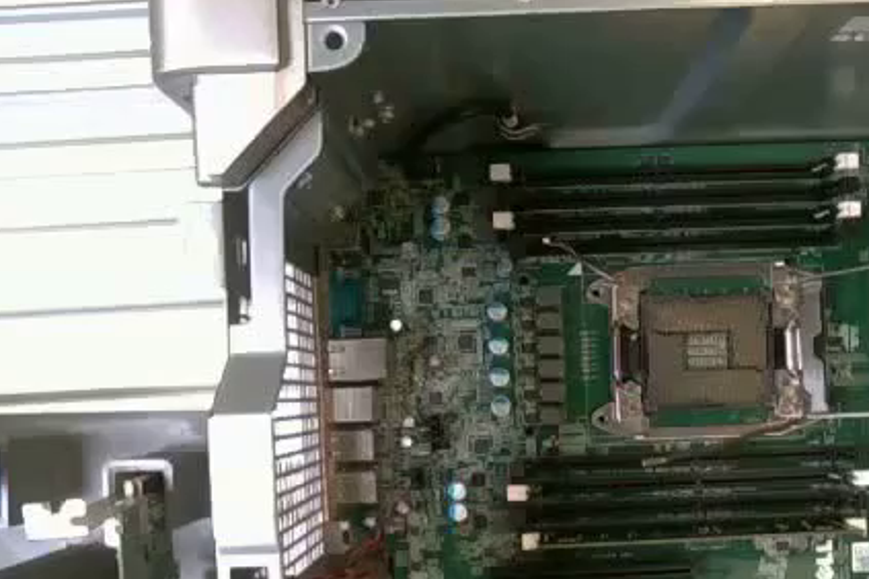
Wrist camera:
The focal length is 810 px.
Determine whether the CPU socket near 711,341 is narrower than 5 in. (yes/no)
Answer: yes
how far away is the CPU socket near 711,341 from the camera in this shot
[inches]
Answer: roughly 13.9 in
